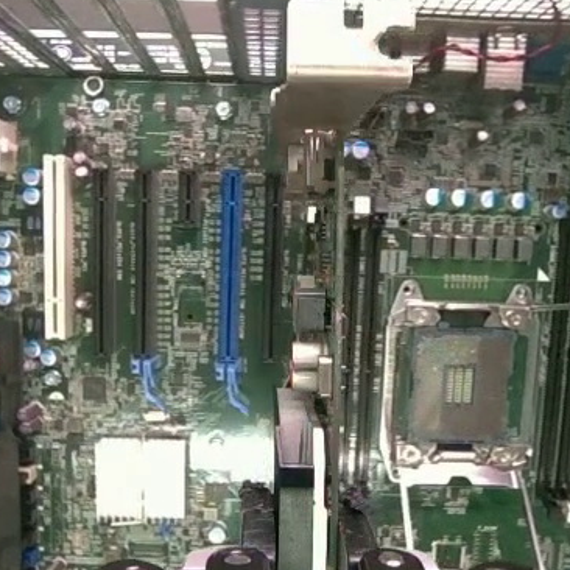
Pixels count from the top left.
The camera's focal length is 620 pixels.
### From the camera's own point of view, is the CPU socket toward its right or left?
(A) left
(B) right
B

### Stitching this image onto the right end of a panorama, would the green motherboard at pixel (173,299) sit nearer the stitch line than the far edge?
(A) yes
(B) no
A

